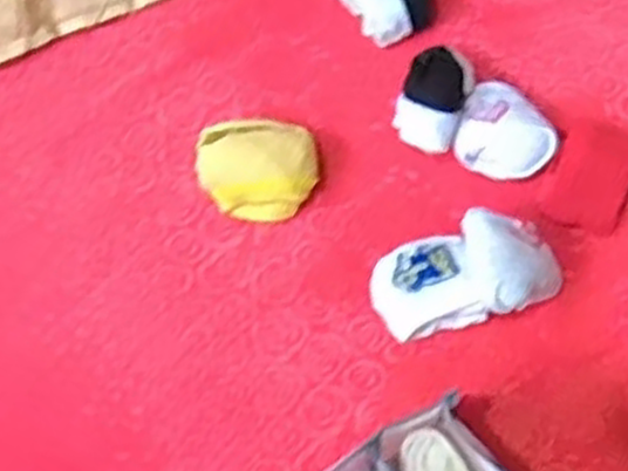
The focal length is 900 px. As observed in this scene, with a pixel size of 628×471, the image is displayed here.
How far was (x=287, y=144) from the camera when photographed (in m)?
0.62

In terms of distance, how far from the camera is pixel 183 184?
65.0cm

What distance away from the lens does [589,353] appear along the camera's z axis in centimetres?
57.8

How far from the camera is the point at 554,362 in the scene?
22.77 inches

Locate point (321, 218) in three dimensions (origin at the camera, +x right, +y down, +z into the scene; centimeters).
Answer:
(0.6, -1.2, 63.7)

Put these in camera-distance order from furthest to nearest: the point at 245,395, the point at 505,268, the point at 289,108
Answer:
the point at 289,108
the point at 245,395
the point at 505,268

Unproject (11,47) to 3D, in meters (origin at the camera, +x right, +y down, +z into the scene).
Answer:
(-0.222, -0.139, 0.686)

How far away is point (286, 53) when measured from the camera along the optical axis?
0.67 meters

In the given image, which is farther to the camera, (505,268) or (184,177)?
(184,177)

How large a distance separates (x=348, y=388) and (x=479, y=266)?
0.12 metres

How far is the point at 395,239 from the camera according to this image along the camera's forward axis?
0.63 m

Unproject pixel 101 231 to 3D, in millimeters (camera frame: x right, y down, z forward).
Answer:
(-147, -3, 645)

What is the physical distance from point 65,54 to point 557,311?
40.4 cm

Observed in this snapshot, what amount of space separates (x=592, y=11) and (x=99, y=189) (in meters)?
0.38

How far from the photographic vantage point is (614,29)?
2.131 feet

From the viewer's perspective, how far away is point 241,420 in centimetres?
60.1

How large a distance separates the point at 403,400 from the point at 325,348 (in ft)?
0.21

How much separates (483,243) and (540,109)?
0.13 metres

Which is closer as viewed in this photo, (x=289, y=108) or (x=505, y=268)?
(x=505, y=268)

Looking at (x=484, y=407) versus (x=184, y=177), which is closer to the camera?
(x=484, y=407)

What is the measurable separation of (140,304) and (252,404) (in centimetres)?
10.5

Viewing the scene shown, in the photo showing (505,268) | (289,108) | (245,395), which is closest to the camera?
(505,268)

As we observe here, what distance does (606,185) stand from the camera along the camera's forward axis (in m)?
0.60
